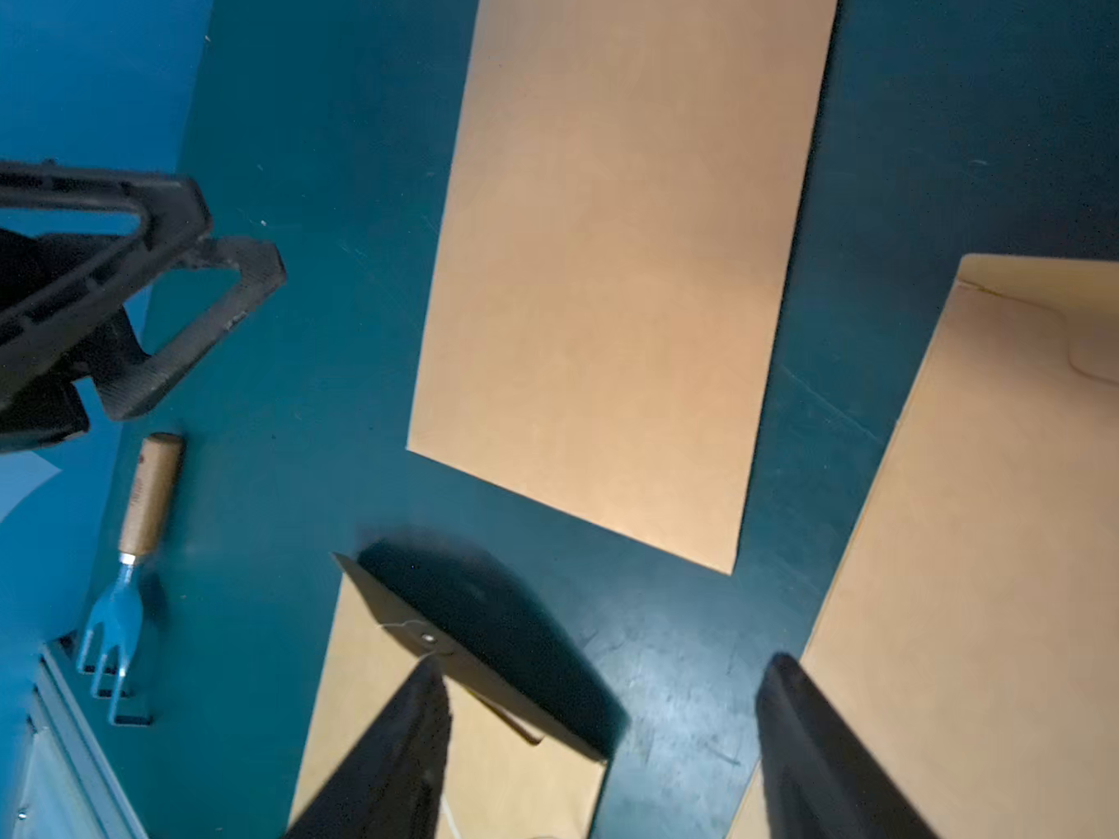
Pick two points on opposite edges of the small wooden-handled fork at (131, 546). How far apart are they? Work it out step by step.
True size ~ 19.6 cm
Edges: (95, 696), (159, 433)
Apparent size = sqrt((159 - 95)**2 + (696 - 433)**2) = 271 px
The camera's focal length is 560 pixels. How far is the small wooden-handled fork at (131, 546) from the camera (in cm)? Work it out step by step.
Depth = focal length * true size / apparent size = 560 * 19.6 / 271 = 40.5 cm
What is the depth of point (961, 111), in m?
0.171
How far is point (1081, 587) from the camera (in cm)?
14.8
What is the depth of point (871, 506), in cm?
17.6
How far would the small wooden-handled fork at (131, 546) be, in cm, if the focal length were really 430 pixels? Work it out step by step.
Depth = focal length * true size / apparent size = 430 * 19.6 / 271 = 31.1 cm
